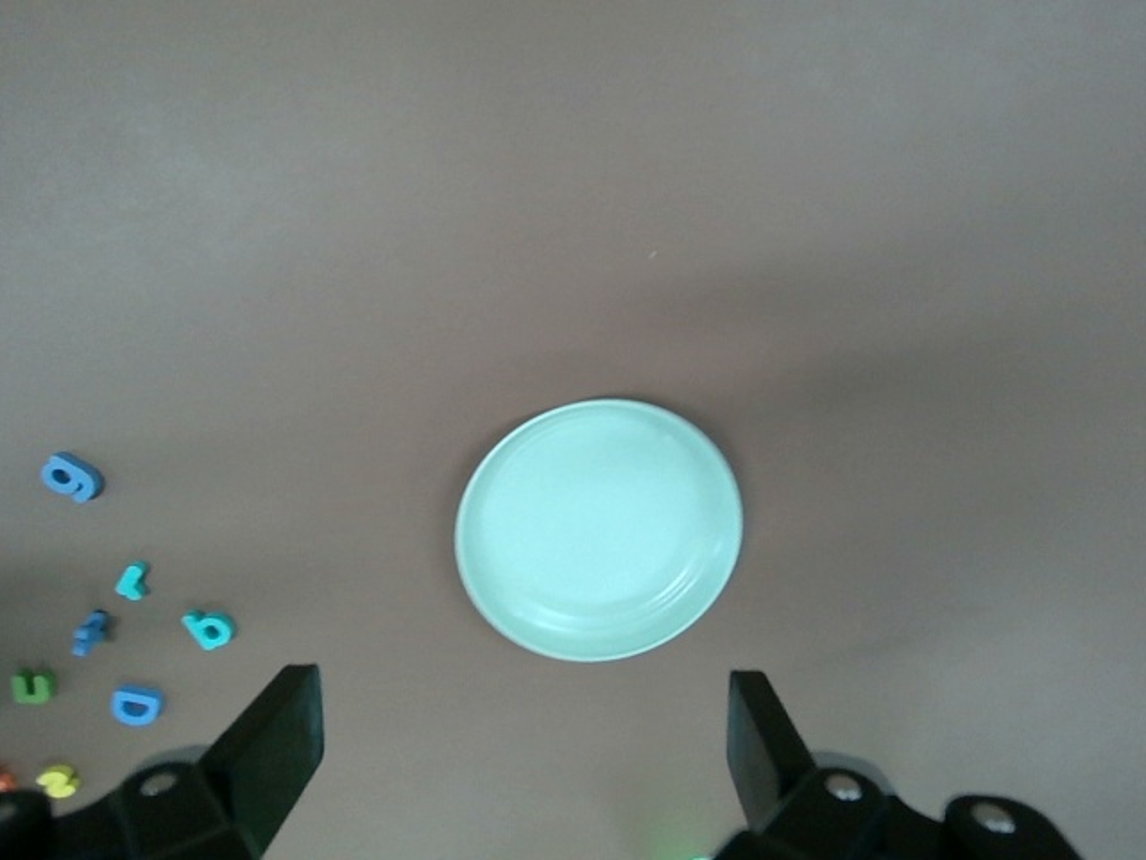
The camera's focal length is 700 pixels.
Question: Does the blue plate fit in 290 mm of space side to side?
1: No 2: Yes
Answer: 2

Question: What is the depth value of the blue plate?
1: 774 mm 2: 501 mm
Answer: 2

